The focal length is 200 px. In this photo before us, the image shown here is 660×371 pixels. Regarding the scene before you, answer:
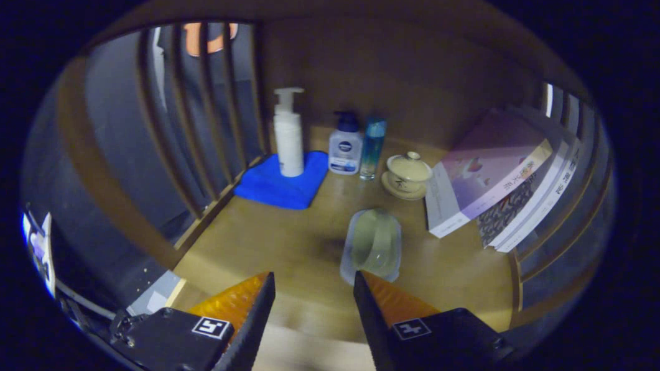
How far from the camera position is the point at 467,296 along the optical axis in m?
0.178

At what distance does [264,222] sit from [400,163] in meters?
0.242

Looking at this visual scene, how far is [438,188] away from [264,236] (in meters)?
0.294

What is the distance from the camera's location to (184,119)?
0.187m

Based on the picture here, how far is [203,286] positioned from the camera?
0.613ft

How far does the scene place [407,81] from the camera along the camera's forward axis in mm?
264

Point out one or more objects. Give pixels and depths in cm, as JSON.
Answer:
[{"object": "tall white pump bottle", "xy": [288, 133], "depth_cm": 30.9}, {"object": "slim blue bottle", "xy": [372, 146], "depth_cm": 33.2}, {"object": "saucer", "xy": [403, 195], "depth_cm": 32.9}, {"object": "dark cap", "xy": [346, 123], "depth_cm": 32.4}, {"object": "countertop", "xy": [289, 248], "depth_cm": 25.1}]

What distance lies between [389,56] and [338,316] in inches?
16.30

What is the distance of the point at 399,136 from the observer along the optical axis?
0.341 meters

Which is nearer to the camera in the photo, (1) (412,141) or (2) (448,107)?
(2) (448,107)

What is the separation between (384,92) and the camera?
29.0cm

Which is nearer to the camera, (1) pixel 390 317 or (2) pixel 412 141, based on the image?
(1) pixel 390 317

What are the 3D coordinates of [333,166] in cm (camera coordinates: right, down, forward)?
(0.7, -4.2, 38.3)

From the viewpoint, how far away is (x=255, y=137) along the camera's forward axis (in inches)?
14.67

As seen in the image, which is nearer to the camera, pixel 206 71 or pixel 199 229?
pixel 206 71

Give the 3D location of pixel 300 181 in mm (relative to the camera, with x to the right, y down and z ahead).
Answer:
(-52, -9, 346)

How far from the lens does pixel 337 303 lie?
190 millimetres

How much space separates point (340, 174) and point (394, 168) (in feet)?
0.369
